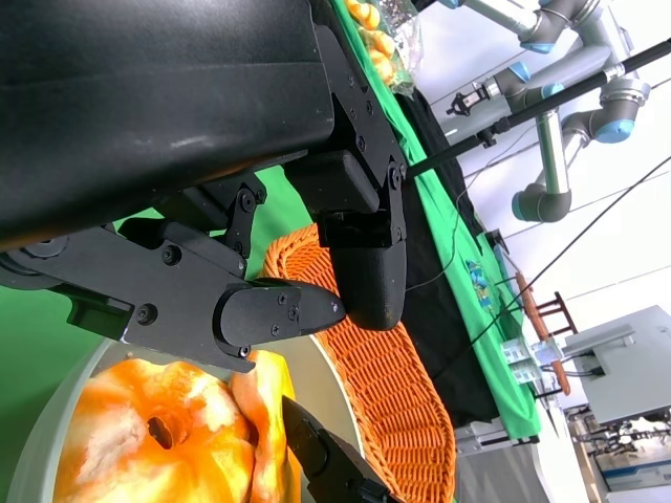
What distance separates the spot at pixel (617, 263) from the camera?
6.2 ft
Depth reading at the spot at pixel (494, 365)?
3.1 ft
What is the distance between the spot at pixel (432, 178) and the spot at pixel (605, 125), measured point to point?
3.0 ft
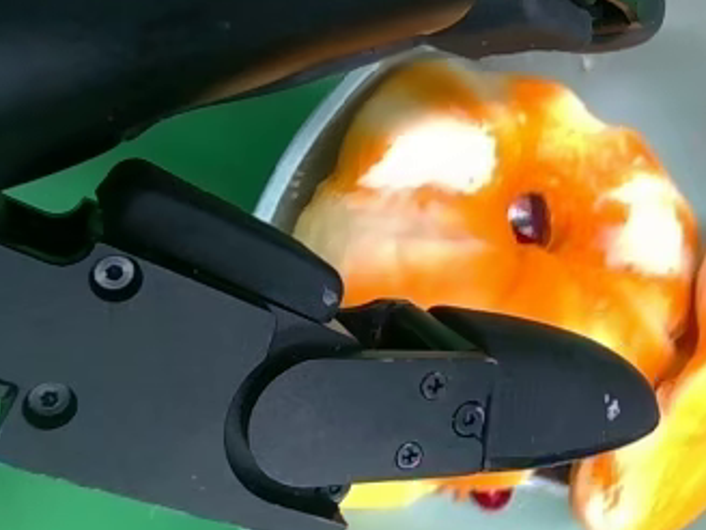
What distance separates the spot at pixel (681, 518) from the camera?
0.8 ft
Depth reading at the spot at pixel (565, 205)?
0.7 ft
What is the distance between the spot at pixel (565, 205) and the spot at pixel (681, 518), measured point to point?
0.3 ft
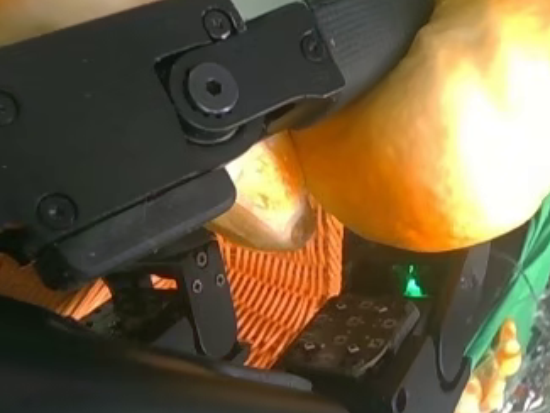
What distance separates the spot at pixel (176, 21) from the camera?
0.3 ft
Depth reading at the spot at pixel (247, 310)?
1.4 ft
